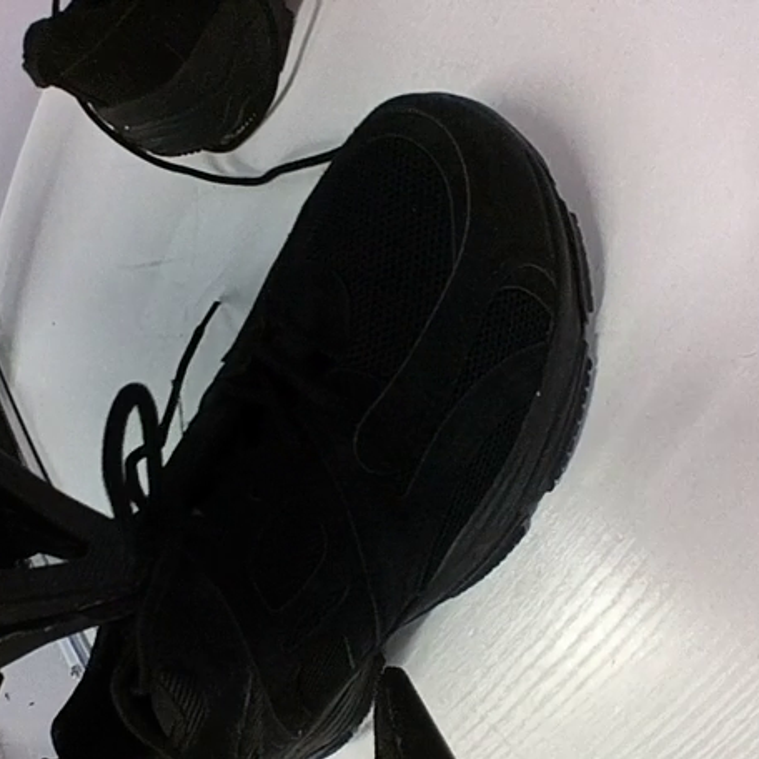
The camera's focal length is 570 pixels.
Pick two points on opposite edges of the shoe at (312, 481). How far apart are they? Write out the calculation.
Actual span ≈ 10.0 cm
Endpoints: (208, 391), (449, 599)
Apparent span = sqrt((449 - 208)^2 + (599 - 391)^2) = 318 px
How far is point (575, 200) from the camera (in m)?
0.167
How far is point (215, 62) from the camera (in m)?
0.234
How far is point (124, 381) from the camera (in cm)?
34.5
